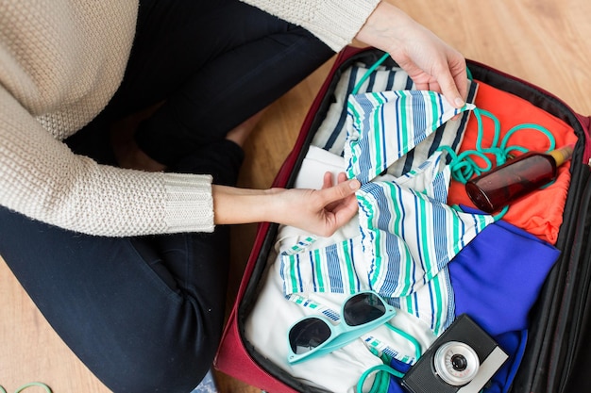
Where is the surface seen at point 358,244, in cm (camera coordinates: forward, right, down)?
(78, 9, 7)

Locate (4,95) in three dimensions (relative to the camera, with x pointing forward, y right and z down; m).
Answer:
(0.50, -0.28, -0.10)

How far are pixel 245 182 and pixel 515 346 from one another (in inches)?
22.7

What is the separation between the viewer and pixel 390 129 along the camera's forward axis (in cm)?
84

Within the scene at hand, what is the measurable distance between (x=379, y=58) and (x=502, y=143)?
0.27 meters

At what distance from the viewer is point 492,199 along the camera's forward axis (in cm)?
79

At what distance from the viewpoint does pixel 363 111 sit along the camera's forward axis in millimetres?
877

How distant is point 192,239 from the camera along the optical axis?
0.81 m

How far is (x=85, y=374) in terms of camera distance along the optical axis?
936 mm

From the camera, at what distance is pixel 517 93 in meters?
0.91

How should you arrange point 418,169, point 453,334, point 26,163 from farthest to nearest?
1. point 418,169
2. point 453,334
3. point 26,163

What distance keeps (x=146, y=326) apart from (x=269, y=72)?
0.47 metres

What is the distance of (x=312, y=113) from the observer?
2.99ft

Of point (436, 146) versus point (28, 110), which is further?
point (436, 146)

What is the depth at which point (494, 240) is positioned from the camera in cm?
77

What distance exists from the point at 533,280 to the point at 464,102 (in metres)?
0.29

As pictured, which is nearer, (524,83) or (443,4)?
(524,83)

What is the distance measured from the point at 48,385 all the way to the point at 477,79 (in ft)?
3.05

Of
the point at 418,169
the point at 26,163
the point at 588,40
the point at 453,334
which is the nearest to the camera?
the point at 26,163

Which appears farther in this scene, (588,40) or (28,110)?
(588,40)

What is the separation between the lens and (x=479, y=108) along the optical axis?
0.89 m

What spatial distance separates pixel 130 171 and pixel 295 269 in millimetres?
273

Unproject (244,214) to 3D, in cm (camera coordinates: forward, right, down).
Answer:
(72, -7, 2)
